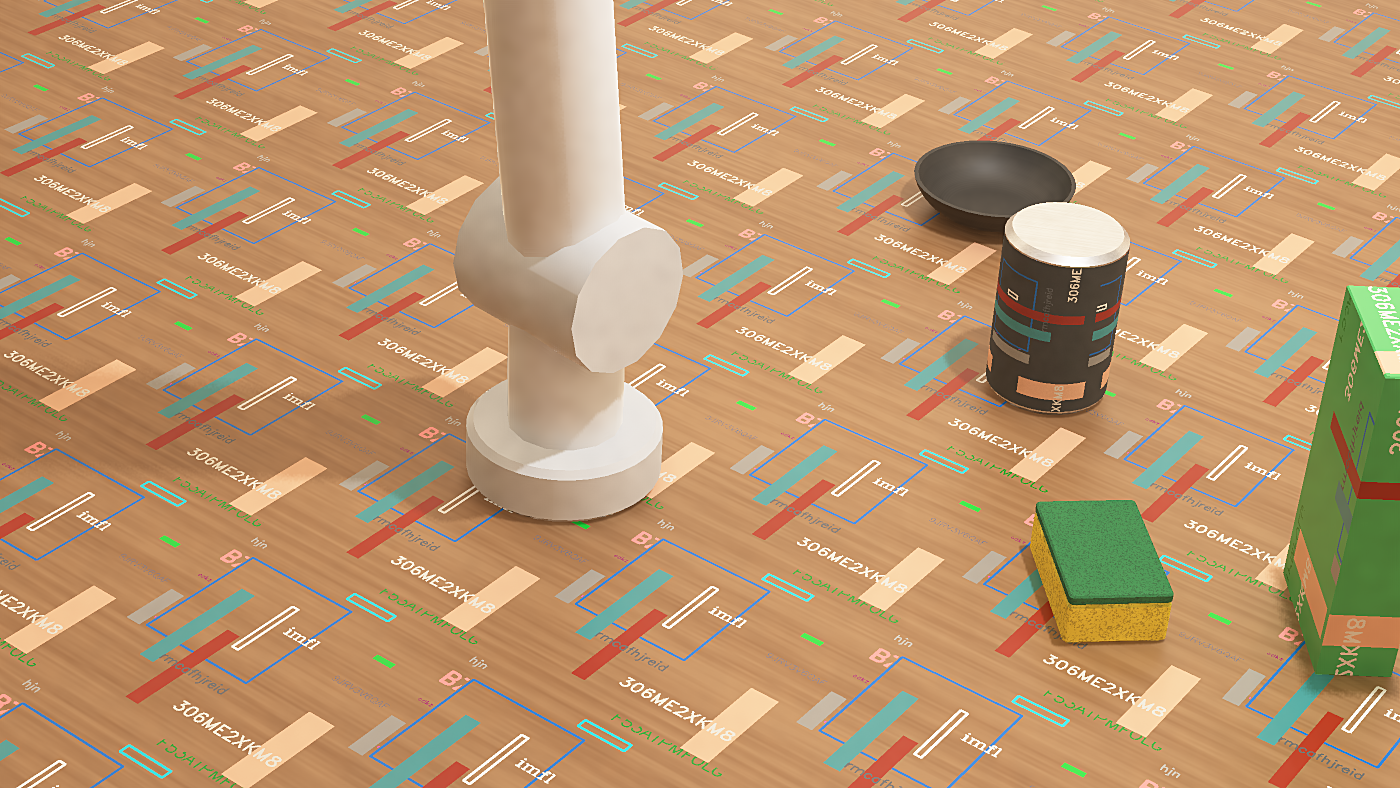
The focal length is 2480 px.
The depth at the sponge @ [1100, 571] is 4.3 ft.
In the depth comparison of the box @ [1353, 498] and the can @ [1056, 307], the closer one is the box.
The camera is separated from the bowl @ [990, 181] by 5.7 ft.
